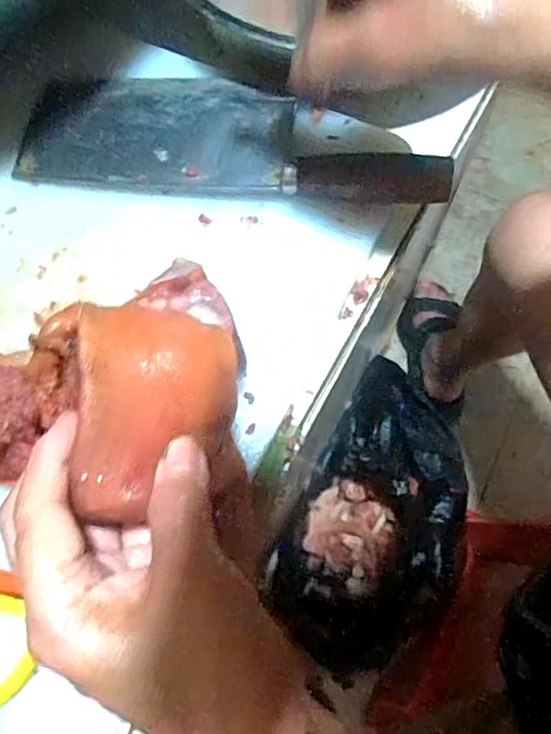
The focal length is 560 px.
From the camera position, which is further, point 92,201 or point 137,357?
point 92,201

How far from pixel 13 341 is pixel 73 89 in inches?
7.73

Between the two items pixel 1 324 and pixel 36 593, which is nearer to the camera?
pixel 36 593

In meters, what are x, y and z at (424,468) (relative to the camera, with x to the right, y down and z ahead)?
(0.201, 0.137, 0.760)

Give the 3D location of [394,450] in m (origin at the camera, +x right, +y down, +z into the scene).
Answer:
(0.159, 0.112, 0.753)

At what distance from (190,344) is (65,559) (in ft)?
0.310

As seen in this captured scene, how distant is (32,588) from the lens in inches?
7.07

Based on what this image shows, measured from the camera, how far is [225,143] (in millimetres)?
374

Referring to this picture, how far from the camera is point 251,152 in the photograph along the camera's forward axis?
37.1 cm

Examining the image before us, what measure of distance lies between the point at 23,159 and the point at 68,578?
30.7 cm

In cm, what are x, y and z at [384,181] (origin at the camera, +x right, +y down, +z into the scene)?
(6.7, -11.5, 34.8)

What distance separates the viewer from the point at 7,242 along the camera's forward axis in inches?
14.42

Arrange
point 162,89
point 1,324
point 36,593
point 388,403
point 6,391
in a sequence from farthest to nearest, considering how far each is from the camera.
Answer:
point 388,403 > point 162,89 > point 1,324 > point 6,391 > point 36,593

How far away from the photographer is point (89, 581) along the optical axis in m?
0.186

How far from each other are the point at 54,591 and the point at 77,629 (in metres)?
0.014

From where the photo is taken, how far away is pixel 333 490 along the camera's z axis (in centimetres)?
95.7

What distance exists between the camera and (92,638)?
175 millimetres

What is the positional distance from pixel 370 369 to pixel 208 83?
0.437 m

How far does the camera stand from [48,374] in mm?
245

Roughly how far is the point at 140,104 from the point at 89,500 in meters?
0.303

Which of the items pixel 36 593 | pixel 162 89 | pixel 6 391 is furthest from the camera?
pixel 162 89

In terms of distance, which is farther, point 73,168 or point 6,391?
point 73,168

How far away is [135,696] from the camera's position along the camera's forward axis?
169 millimetres
